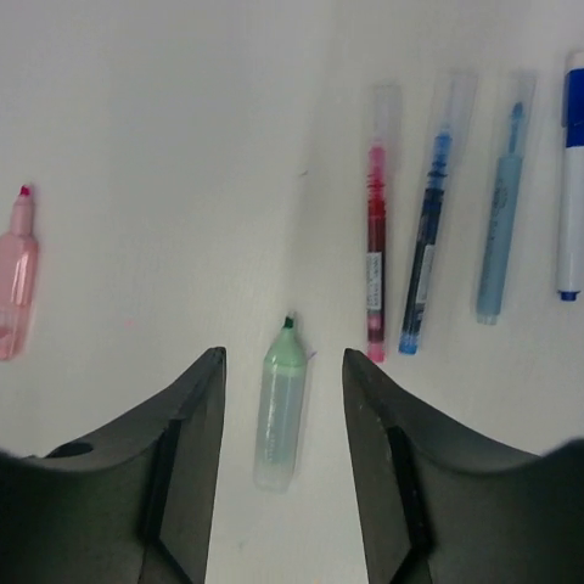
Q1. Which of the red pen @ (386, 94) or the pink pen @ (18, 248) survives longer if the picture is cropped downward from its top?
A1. The pink pen.

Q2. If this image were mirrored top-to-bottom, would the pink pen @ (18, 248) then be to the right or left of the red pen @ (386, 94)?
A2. Left.

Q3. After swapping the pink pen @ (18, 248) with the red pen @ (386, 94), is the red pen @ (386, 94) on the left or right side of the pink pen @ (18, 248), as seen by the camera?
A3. Left.

